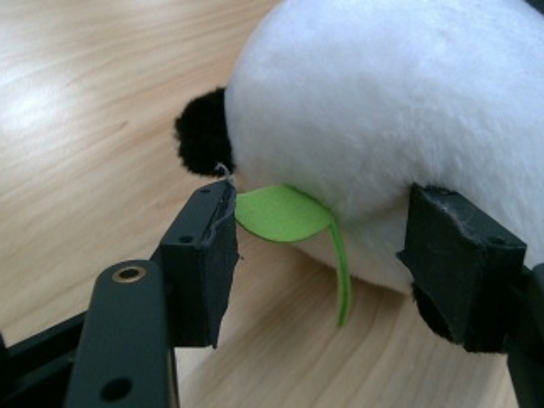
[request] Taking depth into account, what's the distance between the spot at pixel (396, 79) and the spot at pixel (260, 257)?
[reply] 9.8 cm.
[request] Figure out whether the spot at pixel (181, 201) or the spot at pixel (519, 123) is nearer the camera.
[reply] The spot at pixel (519, 123).
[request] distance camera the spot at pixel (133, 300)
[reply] 6.4 cm.
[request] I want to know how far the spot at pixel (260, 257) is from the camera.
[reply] 16.8 cm.
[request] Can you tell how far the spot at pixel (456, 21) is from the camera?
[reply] 10.1 cm.
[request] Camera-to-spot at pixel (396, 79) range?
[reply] 9.9 cm.
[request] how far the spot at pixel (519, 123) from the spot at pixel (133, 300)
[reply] 10.2 cm.
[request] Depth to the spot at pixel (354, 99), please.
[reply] 10.3 cm.
